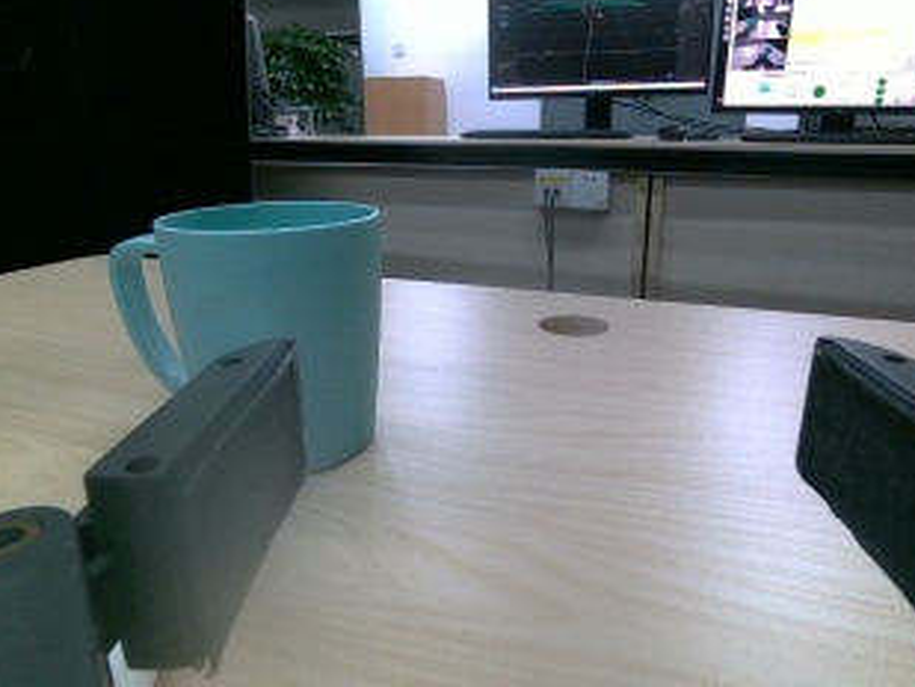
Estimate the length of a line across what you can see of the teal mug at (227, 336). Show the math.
True size: about 10.6 cm
Edges: (131, 336), (377, 336)
Size in the image = 377 - 131 = 246 px
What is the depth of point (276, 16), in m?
3.308
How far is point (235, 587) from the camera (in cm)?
7.5
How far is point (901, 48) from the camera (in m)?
1.392
